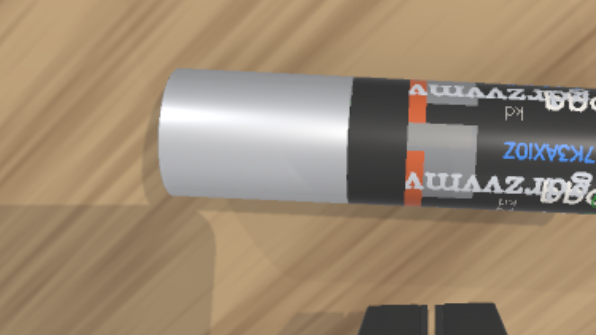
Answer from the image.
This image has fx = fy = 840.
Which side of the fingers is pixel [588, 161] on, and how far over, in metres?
right: 0.024 metres

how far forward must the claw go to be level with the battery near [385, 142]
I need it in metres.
about 0.015 metres

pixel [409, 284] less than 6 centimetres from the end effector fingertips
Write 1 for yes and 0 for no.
1

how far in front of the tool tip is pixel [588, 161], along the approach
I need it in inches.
about 0.6 inches

